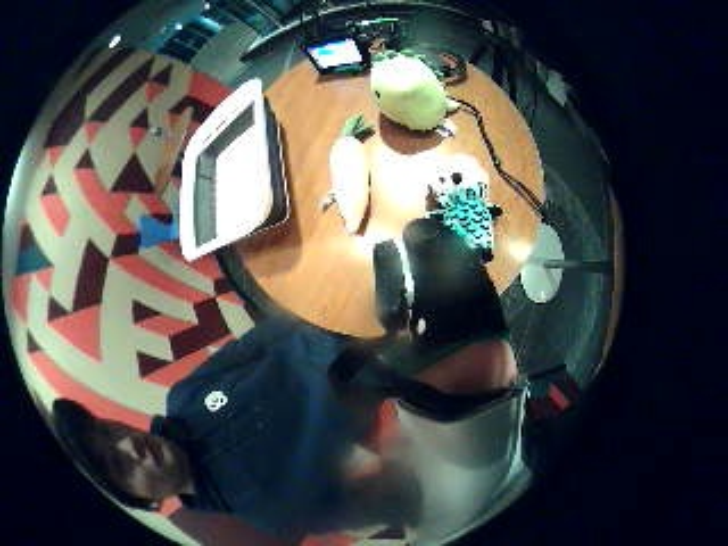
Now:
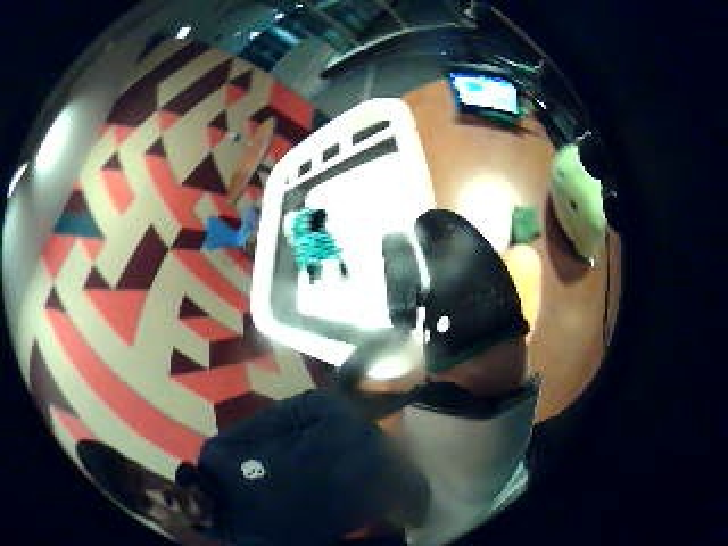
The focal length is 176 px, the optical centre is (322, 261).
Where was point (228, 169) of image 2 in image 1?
[152, 165]
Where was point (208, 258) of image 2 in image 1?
[146, 258]
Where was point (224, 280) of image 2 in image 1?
[166, 276]
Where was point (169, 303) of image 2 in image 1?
[122, 311]
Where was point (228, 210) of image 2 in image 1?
[155, 205]
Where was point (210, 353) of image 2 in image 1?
[172, 347]
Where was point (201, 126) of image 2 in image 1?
[123, 128]
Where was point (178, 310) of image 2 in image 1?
[132, 316]
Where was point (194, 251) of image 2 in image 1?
[132, 255]
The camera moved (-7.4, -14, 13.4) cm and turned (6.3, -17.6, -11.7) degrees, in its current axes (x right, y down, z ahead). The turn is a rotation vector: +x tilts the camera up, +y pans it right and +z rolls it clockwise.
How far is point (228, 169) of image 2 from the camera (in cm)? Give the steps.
Match in image 1: (152, 165)
Lens distortion: too large to triangulate
Depth by eye ≈ 197.0 cm
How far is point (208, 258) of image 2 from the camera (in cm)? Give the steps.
Match in image 1: (146, 258)
Lens distortion: too large to triangulate
Depth by eye ≈ 178.3 cm
